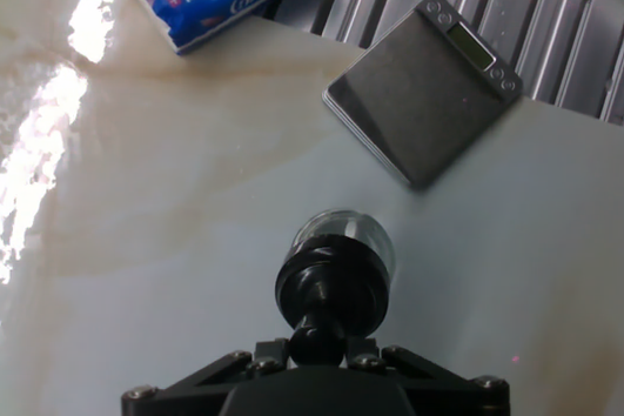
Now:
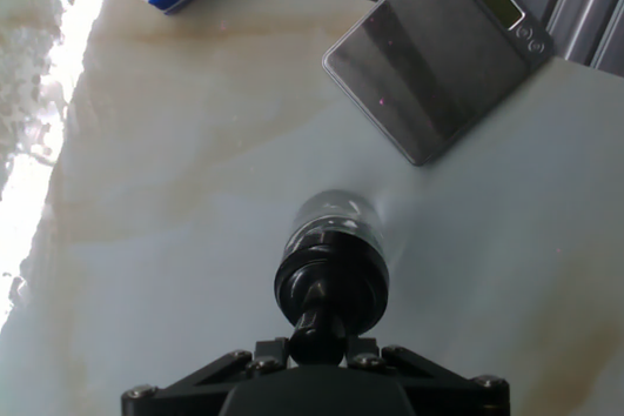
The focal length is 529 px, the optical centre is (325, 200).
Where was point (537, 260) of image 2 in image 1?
[530, 283]
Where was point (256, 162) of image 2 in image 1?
[257, 190]
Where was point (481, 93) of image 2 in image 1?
[465, 123]
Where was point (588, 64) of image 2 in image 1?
[552, 103]
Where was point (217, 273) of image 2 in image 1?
[212, 305]
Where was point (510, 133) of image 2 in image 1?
[492, 162]
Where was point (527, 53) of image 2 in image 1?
[501, 90]
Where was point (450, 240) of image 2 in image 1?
[446, 264]
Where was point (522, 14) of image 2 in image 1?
[493, 59]
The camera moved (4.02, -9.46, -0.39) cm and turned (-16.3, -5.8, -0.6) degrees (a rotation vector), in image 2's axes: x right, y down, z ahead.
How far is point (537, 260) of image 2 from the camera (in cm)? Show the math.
Match in image 1: (530, 283)
Lens distortion: small
Without the rotation = (530, 283) rotated by (16.3, 5.8, 0.6) degrees = (593, 134)
Disparity in y = 134 − 260 = -126 px
Pixels from centre = 134 − 200 = -66 px
Depth = (focal length × move down − pixels from centre × move ahead) / disparity = (529 × (-9.46) − (-66) × (-0.39)) / (-126) = (-5004.34 − 25.74) / (-126) = -5030.08 / (-126) = 39.9 cm
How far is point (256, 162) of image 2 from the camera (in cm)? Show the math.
Match in image 1: (257, 190)
Lens distortion: small
Without the rotation = (257, 190) rotated by (16.3, 5.8, 0.6) degrees = (310, 35)
Disparity in y = 35 − 162 = -127 px
Pixels from centre = 35 − 200 = -165 px
Depth = (focal length × move down − pixels from centre × move ahead) / disparity = (529 × (-9.46) − (-165) × (-0.39)) / (-127) = (-5004.34 − 64.35) / (-127) = -5068.69 / (-127) = 39.9 cm
